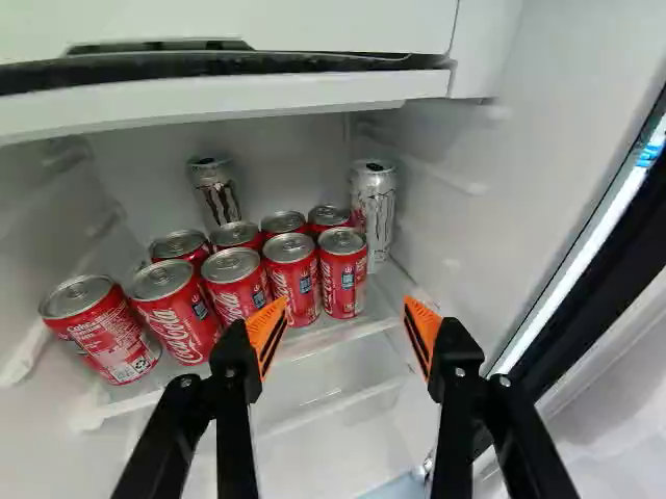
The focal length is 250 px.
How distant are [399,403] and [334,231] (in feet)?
1.402

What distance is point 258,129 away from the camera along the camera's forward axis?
1.277ft

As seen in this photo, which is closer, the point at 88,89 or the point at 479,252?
the point at 88,89

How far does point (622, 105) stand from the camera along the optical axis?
0.125m

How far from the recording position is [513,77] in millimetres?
175

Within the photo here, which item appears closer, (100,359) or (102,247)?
(100,359)

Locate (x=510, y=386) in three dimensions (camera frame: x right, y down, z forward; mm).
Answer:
(75, 57, 110)

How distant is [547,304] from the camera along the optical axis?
206 mm

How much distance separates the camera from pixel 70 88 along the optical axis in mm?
110

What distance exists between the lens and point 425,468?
1.591 ft

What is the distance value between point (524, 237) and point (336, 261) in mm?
165

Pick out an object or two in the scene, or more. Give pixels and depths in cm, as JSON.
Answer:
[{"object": "shelf", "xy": [349, 333], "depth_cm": 29.4}]

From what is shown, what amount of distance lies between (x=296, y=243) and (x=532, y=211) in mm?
210

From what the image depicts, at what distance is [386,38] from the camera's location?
0.471 ft

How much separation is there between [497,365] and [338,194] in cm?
38.0

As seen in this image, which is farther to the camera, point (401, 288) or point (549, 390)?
point (401, 288)

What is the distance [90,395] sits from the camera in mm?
231

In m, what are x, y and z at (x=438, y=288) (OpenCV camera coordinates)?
(0.121, 0.036, 0.315)
